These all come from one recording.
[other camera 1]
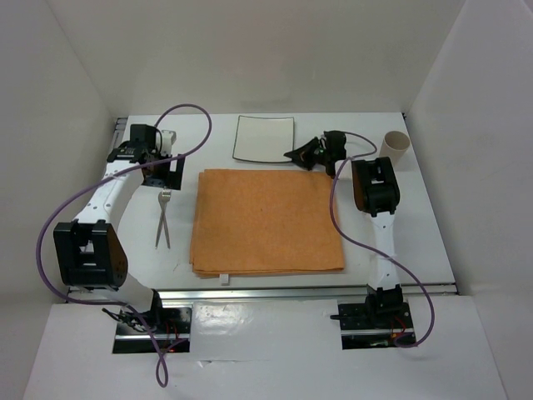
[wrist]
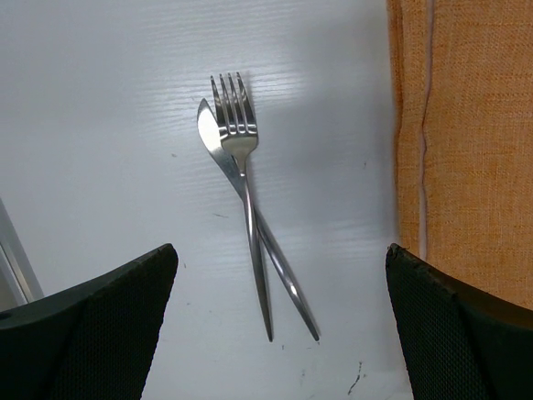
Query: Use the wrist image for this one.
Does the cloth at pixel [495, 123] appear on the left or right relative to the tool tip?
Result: Right.
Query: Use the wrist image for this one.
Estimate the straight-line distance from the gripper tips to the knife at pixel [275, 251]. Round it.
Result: 14 cm.
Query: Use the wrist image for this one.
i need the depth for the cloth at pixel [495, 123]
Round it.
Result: 23 cm.
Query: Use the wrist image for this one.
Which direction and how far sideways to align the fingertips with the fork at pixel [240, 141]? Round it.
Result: 3 cm left.
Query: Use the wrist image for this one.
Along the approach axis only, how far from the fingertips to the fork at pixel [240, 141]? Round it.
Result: 12 cm.
